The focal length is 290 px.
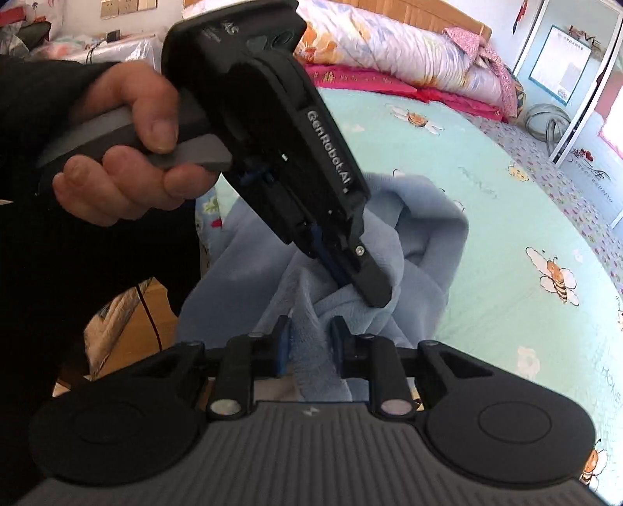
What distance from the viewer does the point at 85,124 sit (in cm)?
10.5

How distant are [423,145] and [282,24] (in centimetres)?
58.8

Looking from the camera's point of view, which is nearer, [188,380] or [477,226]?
[188,380]

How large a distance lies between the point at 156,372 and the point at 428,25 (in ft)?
5.585

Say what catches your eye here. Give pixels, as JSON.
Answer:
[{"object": "light blue garment", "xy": [428, 234]}, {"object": "black sleeve", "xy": [47, 97]}]

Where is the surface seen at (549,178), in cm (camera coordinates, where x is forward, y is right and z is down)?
(85.7, 95.4, -30.5)

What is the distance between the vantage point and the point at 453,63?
2.773ft

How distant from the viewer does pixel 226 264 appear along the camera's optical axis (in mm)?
207

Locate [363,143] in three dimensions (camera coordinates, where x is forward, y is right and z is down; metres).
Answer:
(0.547, 0.099, -0.220)

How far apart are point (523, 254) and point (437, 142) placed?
1.200 feet

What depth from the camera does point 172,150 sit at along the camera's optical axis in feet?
0.394

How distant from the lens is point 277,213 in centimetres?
18.0

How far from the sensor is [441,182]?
52.8 centimetres

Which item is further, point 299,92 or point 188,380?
point 299,92

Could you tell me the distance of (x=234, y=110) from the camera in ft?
0.388

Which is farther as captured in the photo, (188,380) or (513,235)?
(513,235)

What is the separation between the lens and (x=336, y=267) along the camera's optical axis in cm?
17.0

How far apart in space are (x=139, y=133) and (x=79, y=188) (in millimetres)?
39
